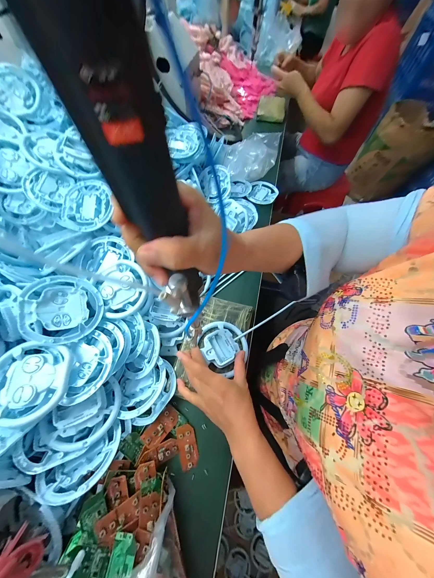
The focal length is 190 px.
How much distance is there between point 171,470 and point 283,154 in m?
1.358

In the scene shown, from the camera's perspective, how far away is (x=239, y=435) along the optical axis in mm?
267

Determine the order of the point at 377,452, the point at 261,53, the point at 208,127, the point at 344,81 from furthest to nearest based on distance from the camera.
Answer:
the point at 261,53
the point at 344,81
the point at 208,127
the point at 377,452

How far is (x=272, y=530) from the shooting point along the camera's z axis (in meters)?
0.217

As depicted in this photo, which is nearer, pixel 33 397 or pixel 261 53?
pixel 33 397

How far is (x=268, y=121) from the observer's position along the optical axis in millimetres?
848

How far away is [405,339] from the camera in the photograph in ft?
0.522

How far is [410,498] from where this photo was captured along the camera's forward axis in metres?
0.127

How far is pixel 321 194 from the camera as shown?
1205 millimetres

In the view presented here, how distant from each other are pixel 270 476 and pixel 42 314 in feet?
1.264

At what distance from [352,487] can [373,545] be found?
1.13 inches

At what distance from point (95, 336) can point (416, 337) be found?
38.7 cm

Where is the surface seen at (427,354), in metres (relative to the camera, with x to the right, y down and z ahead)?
(0.168, 0.052, 0.150)

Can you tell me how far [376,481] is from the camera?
14.1 centimetres

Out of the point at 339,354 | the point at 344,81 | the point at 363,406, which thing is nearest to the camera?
the point at 363,406

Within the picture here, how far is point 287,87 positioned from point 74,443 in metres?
1.298

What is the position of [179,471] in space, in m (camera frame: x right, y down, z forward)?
(-0.059, 0.291, 0.298)

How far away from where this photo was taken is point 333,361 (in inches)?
7.95

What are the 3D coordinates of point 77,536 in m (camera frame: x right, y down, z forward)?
(-0.178, 0.317, 0.240)

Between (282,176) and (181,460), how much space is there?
120.1cm

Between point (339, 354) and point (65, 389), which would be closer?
point (339, 354)

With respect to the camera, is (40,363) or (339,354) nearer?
(339,354)

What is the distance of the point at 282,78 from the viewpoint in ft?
2.497
